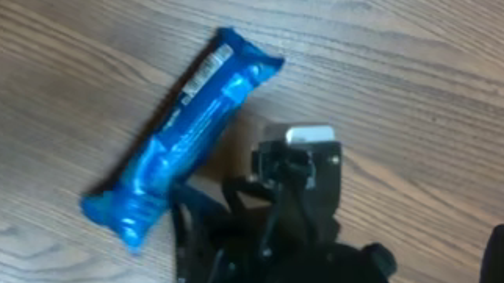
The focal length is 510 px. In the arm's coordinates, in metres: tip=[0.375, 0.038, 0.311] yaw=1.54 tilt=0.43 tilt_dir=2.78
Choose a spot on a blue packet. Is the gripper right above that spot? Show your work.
Blue packet: at (240, 66)
Going straight down, the gripper lands at: (144, 93)
Gap right in the image ≈ 0.068 m
Gap up in the image ≈ 0.024 m
Image right, in the arm's axes = (cos(yaw), sin(yaw)) = (cos(1.54), sin(1.54)) = (0.031, 1.000)
Image up, in the arm's axes = (-sin(yaw), cos(yaw)) = (-1.000, 0.031)
Move = gap right × image right + gap up × image up = 0.068 × (0.031, 1.000) + 0.024 × (-1.000, 0.031) = (-0.022, 0.069) m
New position = tip + move = (0.375, 0.038) + (-0.022, 0.069) = (0.353, 0.107) m
Distance to move = √((-0.022)² + 0.069²) = 0.072 m
Lined up (within 0.02 m)? 0.072 ≥ 0.02, so no
